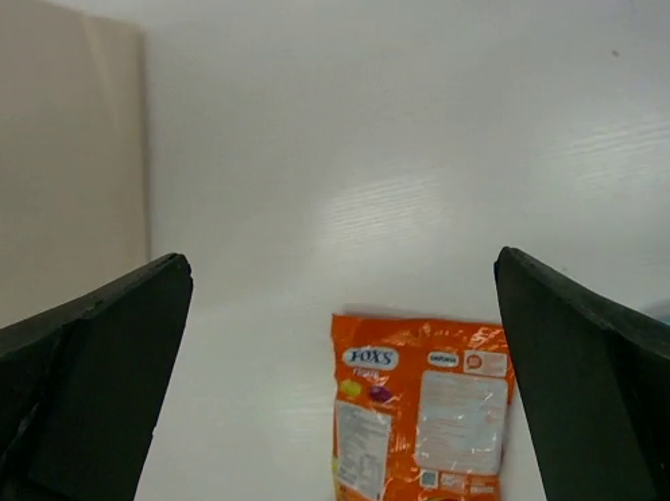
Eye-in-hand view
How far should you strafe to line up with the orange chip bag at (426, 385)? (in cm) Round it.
Right 5 centimetres
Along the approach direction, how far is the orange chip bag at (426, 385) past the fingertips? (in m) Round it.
0.05 metres
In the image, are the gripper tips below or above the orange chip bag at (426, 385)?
Above
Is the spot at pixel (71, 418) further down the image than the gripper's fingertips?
Yes
